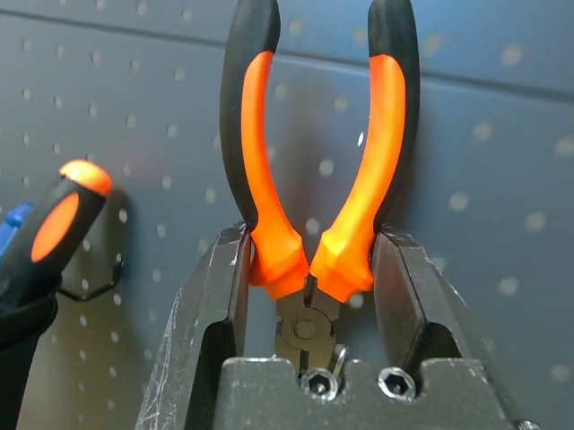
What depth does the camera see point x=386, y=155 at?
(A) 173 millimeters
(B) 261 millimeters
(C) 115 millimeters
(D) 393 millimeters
(C)
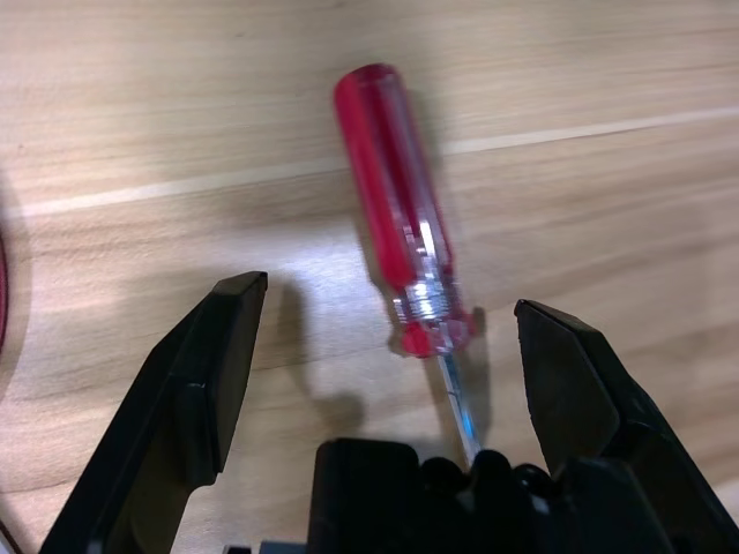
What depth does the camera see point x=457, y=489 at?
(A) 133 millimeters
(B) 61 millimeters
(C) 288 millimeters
(B)
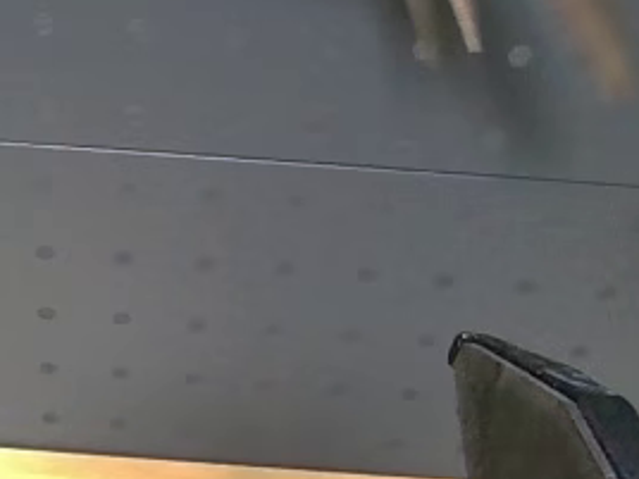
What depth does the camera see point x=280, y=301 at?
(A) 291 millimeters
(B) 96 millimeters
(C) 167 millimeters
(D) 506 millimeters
(A)
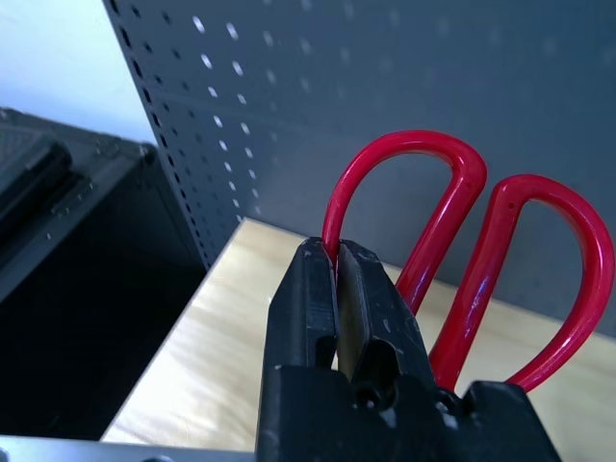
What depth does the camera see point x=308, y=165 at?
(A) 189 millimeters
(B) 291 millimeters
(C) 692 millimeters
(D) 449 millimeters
(B)
